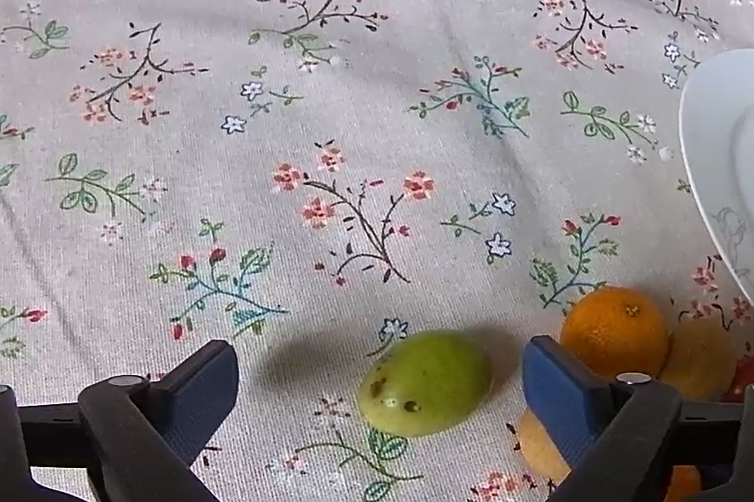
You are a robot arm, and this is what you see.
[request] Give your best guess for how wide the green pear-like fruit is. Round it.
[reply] 3 cm
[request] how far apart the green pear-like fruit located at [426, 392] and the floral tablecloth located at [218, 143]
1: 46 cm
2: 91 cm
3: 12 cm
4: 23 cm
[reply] 3: 12 cm
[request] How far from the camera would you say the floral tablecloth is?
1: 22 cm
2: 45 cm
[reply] 1: 22 cm
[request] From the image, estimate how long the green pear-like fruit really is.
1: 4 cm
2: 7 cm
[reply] 1: 4 cm
